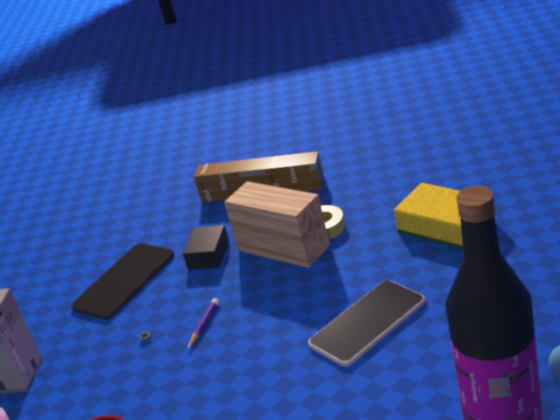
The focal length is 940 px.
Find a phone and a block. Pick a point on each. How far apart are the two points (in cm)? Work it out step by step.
Phone: pixel (122, 281), depth ≈ 131.9 cm
Block: pixel (277, 223), depth ≈ 124.8 cm
Difference across the image ≈ 23.3 cm
Depth difference = 131.9 - 124.8 = 7.1 cm
Total distance = √(difference across the image² + depth difference²) = √(23.3² + 7.1²) = 24.4 cm
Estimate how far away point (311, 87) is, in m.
1.73
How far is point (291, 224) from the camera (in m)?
1.23
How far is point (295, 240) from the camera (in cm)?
124.6
